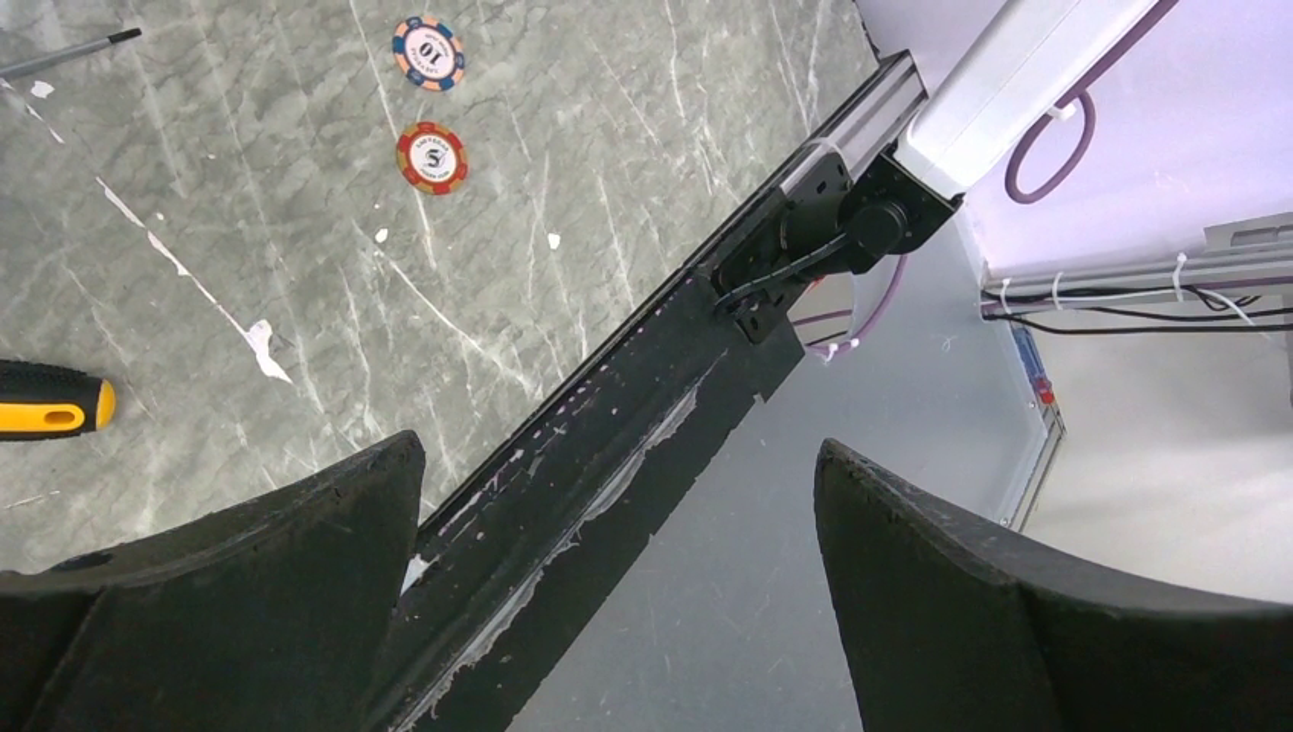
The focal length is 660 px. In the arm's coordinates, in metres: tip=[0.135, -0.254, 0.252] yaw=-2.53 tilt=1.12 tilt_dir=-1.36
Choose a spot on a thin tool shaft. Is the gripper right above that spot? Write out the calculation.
Thin tool shaft: at (127, 34)
Going straight down, the gripper lands at: (339, 434)
Error right in the picture ≈ -0.097 m
Error up in the picture ≈ 0.175 m
Picture right, in the arm's axes = (cos(yaw), sin(yaw)) = (cos(-2.53), sin(-2.53)) = (-0.819, -0.574)
Picture up, in the arm's axes = (-sin(yaw), cos(yaw)) = (0.574, -0.819)
Move = error right · picture right + error up · picture up = -0.097 · (-0.819, -0.574) + 0.175 · (0.574, -0.819) = (0.180, -0.088) m
Target = tip + move = (0.135, -0.254) + (0.180, -0.088) = (0.315, -0.342) m
Distance to move = √(0.180² + (-0.088)²) = 0.200 m
Lined up (within 0.02 m)? 0.200 ≥ 0.02, so no
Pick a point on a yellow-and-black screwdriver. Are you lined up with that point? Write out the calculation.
Yellow-and-black screwdriver: at (55, 403)
Going straight down, the gripper lands at: (339, 434)
Error right in the picture ≈ -0.108 m
Error up in the picture ≈ 0.013 m
Picture right, in the arm's axes = (cos(yaw), sin(yaw)) = (cos(-2.53), sin(-2.53)) = (-0.819, -0.574)
Picture up, in the arm's axes = (-sin(yaw), cos(yaw)) = (0.574, -0.819)
Move = error right · picture right + error up · picture up = -0.108 · (-0.819, -0.574) + 0.013 · (0.574, -0.819) = (0.096, 0.051) m
Target = tip + move = (0.135, -0.254) + (0.096, 0.051) = (0.231, -0.203) m
Distance to move = √(0.096² + 0.051²) = 0.109 m
Lined up (within 0.02 m)? 0.109 ≥ 0.02, so no
